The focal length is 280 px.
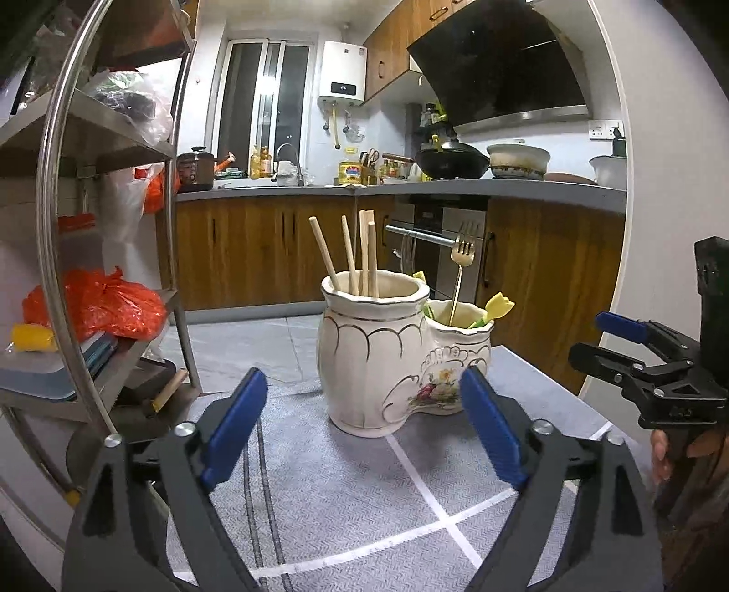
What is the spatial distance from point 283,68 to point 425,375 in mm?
2586

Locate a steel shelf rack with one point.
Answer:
(114, 137)

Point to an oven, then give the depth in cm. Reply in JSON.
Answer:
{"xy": [433, 237], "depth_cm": 86.0}

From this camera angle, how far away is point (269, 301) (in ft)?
5.398

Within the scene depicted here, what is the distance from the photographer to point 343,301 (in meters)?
0.192

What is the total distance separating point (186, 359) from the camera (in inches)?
31.15

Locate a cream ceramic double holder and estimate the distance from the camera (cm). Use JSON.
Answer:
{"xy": [378, 364], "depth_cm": 19.6}

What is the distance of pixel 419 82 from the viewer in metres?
1.274

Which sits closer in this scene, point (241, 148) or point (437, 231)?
point (437, 231)

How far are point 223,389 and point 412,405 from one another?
101.9cm

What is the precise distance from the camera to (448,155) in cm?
105.2

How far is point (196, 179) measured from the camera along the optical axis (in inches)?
53.01

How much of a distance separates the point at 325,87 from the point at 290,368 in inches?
75.97

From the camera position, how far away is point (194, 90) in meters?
1.328

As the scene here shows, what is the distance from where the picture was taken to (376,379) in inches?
7.81

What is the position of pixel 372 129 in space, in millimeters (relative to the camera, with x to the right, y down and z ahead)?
(87, -1332, 1912)

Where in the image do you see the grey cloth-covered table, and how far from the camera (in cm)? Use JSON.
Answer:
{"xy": [346, 501], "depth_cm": 16.5}

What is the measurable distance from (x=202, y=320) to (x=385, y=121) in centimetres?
188.4

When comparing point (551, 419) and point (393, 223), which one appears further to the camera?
point (393, 223)

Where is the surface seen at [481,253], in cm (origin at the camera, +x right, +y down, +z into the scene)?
(33.1, -12.5, 71.7)

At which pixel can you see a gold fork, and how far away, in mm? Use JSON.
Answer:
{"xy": [463, 255], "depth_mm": 312}

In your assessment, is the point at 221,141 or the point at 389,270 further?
the point at 221,141
